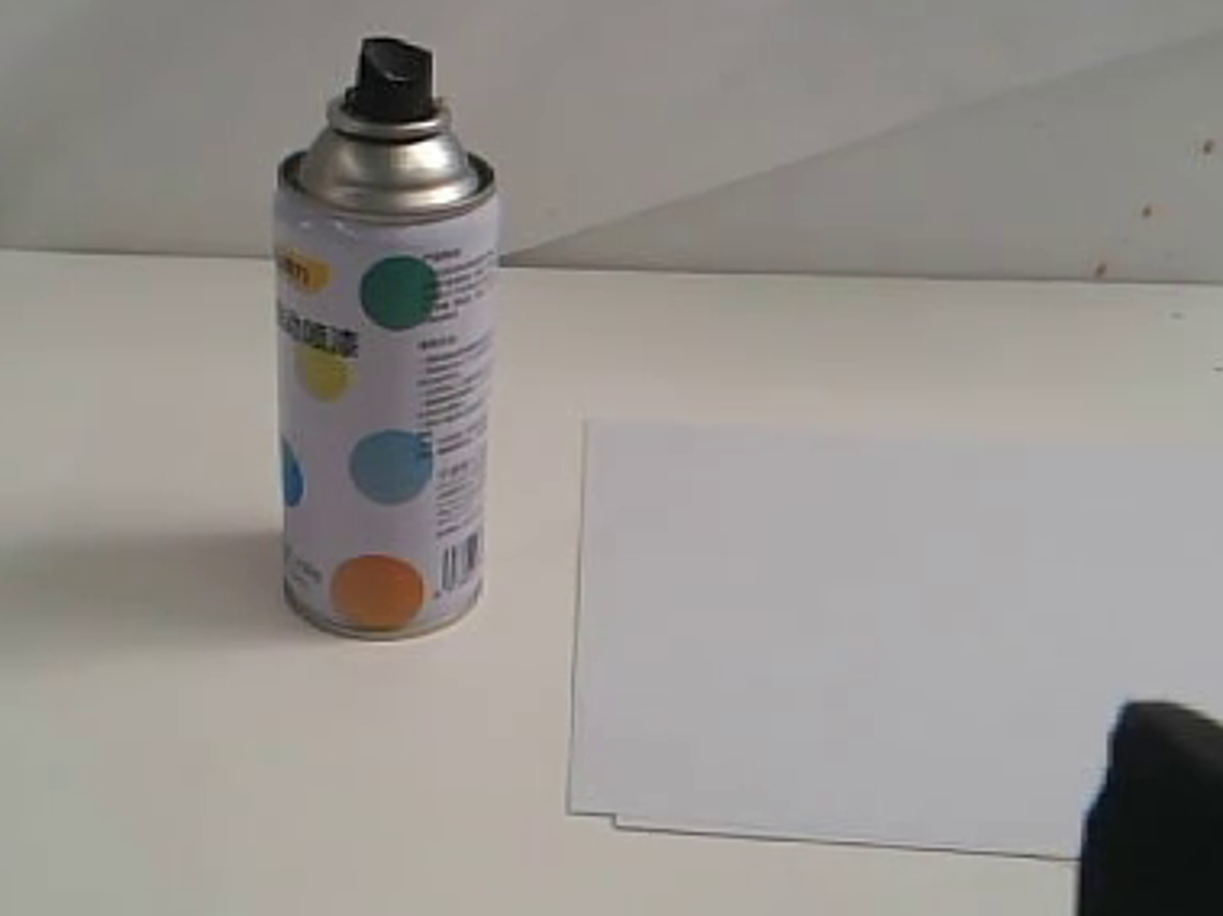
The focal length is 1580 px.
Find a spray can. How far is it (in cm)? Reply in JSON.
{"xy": [388, 211], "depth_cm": 40.0}
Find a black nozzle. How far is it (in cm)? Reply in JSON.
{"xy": [395, 72], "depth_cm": 40.2}
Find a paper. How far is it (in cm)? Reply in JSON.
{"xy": [869, 643], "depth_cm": 47.0}
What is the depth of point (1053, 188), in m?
0.690
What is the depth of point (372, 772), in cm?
41.1
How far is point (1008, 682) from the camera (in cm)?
45.5
